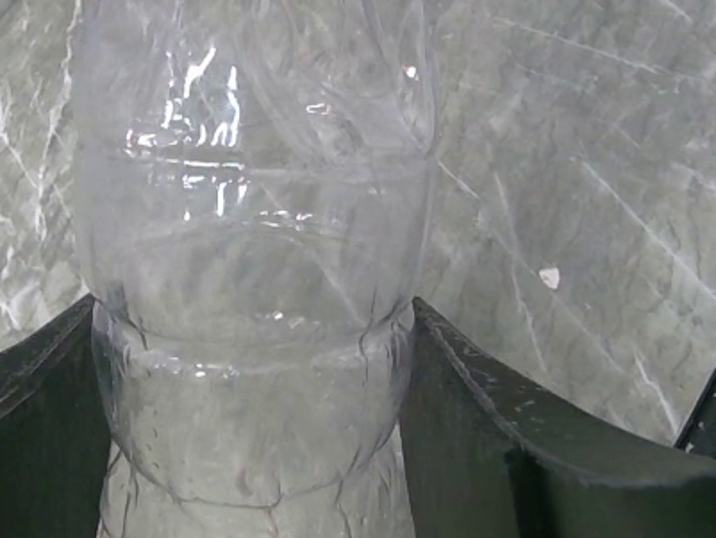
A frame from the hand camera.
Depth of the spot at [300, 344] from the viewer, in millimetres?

About 98 millimetres.

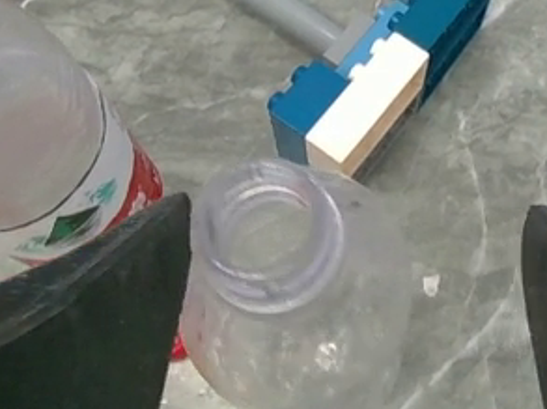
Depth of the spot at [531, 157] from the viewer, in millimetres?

About 356 millimetres.

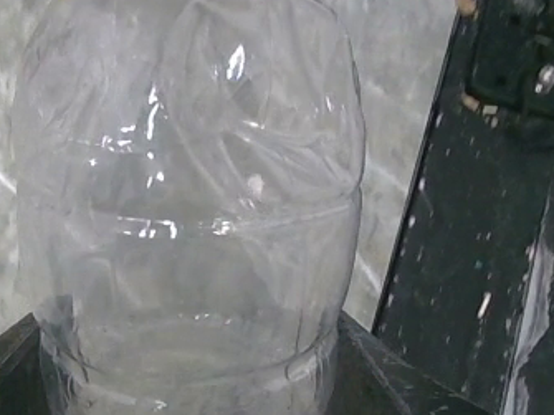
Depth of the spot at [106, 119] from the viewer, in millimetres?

About 93 millimetres.

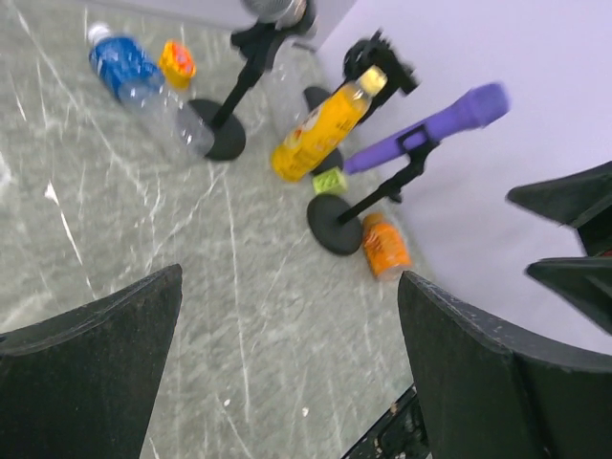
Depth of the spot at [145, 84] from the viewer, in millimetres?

About 484 millimetres.

